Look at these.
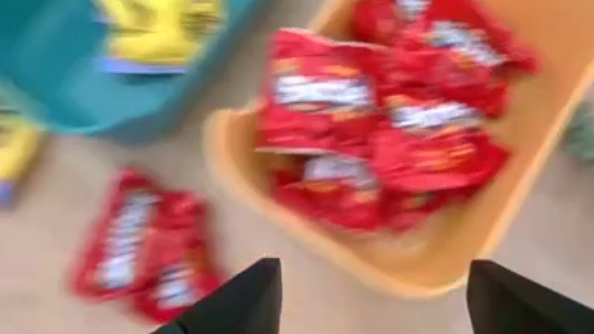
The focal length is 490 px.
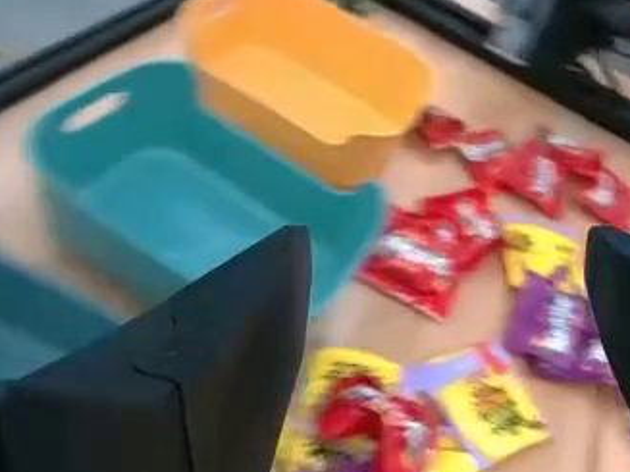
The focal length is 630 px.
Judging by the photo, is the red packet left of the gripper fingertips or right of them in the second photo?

Right.

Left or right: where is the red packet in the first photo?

Left.

